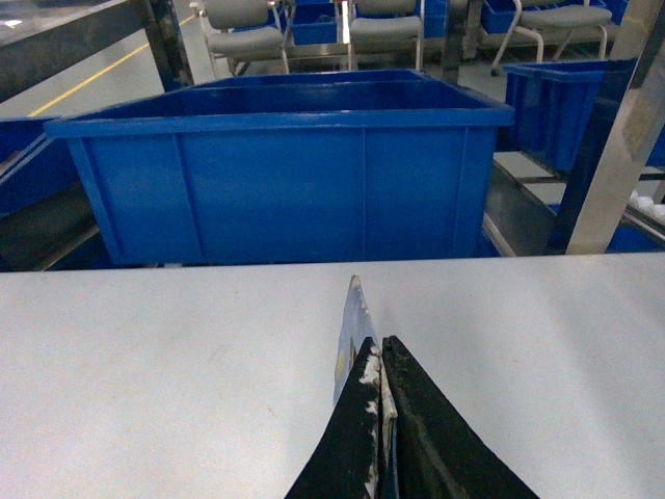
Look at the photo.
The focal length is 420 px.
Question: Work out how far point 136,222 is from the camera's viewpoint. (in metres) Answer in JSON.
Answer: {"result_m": 0.474}

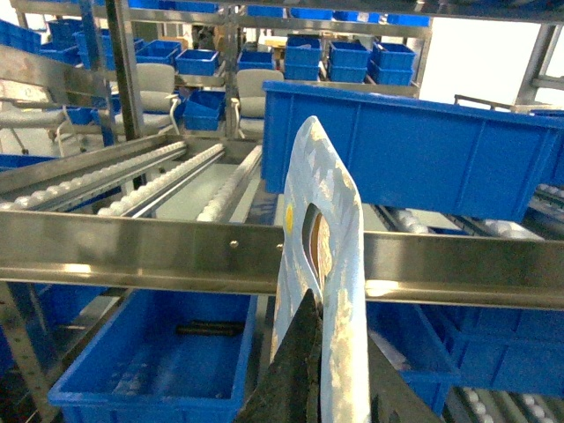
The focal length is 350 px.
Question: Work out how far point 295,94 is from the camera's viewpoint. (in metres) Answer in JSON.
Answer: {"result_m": 0.515}

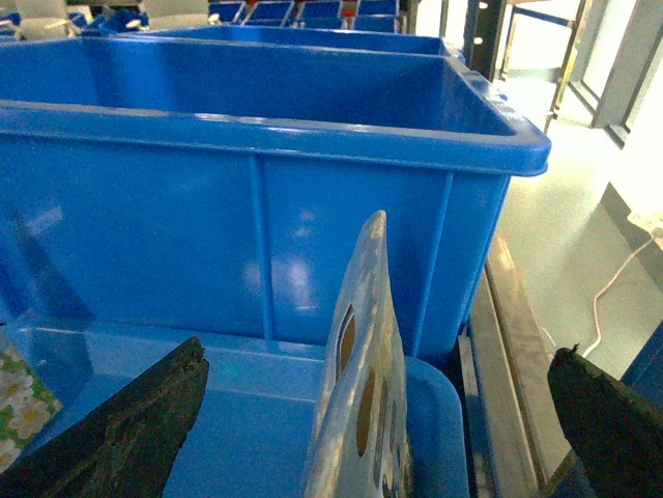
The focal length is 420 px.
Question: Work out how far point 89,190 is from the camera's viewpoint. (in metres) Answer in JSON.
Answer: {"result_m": 0.233}

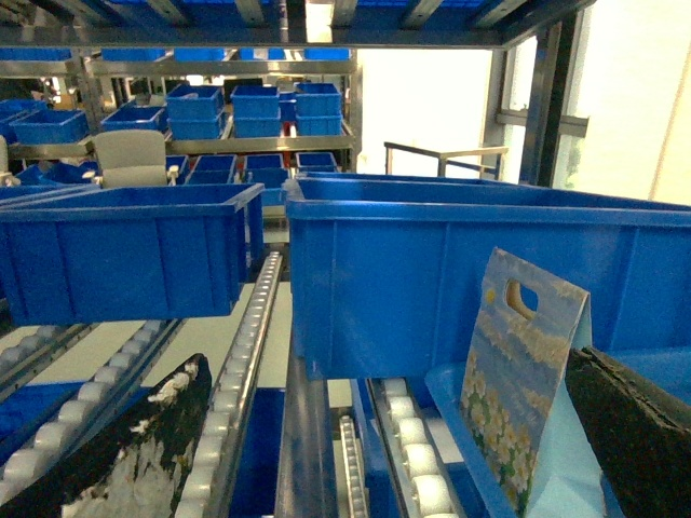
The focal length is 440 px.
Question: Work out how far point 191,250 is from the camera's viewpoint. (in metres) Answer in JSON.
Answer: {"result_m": 0.621}

